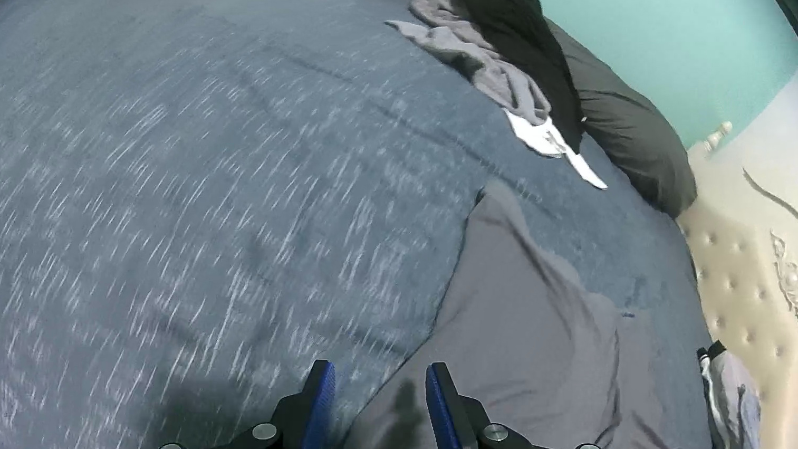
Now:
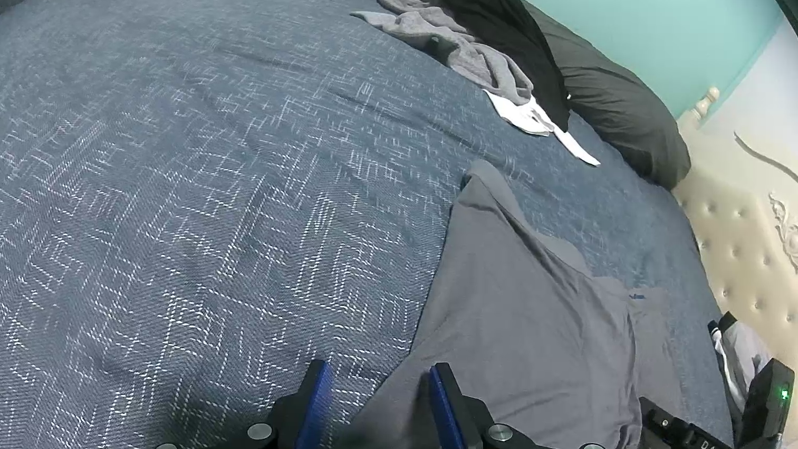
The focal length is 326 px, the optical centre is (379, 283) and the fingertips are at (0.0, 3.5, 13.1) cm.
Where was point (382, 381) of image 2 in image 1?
[397, 370]
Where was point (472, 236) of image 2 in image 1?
[482, 247]
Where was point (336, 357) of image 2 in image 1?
[368, 342]
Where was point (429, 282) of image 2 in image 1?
[446, 284]
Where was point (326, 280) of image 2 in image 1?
[365, 273]
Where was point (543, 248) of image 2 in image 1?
[544, 263]
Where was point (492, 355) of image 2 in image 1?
[491, 356]
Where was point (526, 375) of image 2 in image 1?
[519, 374]
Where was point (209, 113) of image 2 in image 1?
[265, 113]
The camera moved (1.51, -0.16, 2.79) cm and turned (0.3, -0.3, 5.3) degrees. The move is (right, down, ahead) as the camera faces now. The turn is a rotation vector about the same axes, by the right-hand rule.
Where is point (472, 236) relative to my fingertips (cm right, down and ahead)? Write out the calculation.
Same point in image 1: (482, 247)
Lens distortion: too large to triangulate
Depth by eye ≈ 18.6 cm
Right of the camera ≈ 5.5 cm
Down from the camera ≈ -2.8 cm
From the fingertips = (right, down, depth) - fingertips = (5.5, -2.8, 18.6) - (0.0, 3.5, 13.1) = (5.5, -6.3, 5.5) cm
If I closed now, would that point be between the fingertips? no
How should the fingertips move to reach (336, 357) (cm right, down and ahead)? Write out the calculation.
Same point in image 1: (368, 342)
Lens distortion: small
With the camera's turn undone = (368, 342) rotated by (-0.3, 0.3, -5.3) degrees = (375, 344)
Parallax in x = 375 - 336 = 39 px
Pixels from centre = 375 - 379 = -4 px
Depth = (focal length * move right - pixels from centre * move ahead) / parallax = (326 * 1.51 - (-4) * 2.79) / 39 = (492.26 - (-11.16)) / 39 = 503.42 / 39 = 12.9 cm
Right of the camera = (x - centre x) * depth / focal length = (336 - 379) * 12.9 / 326 = -1.7 cm
Down from the camera = (y - centre y) * depth / focal length = (357 - 283) * 12.9 / 326 = 2.9 cm
From the fingertips = (right, down, depth) - fingertips = (-1.7, 2.9, 12.9) - (0.0, 3.5, 13.1) = (-1.7, -0.6, -0.2) cm
If I closed now, would that point be between the fingertips? yes
